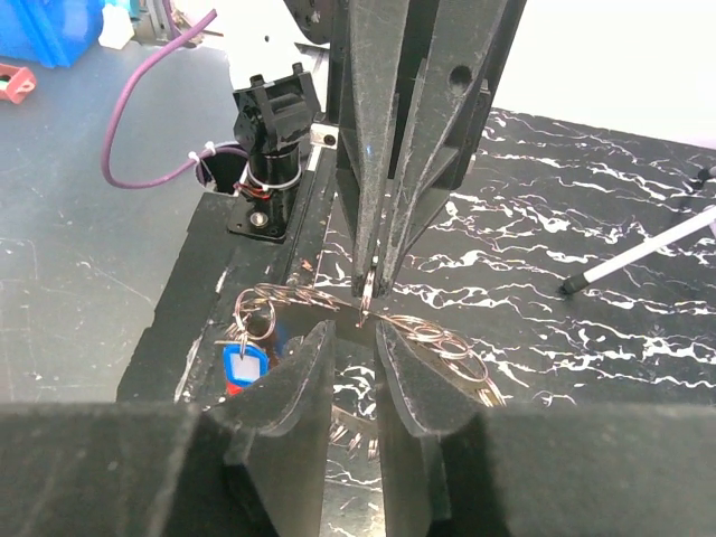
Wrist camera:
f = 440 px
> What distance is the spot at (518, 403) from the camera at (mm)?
Close to 434mm.
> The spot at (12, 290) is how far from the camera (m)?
The camera is 0.441m from the spot at (12, 290).
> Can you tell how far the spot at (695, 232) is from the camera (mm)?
Depth: 599mm.
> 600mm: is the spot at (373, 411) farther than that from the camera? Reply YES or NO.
NO
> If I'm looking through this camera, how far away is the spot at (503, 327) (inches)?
The camera is 18.9in from the spot at (503, 327).
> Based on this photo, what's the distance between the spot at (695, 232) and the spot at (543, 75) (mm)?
The distance is about 324mm.
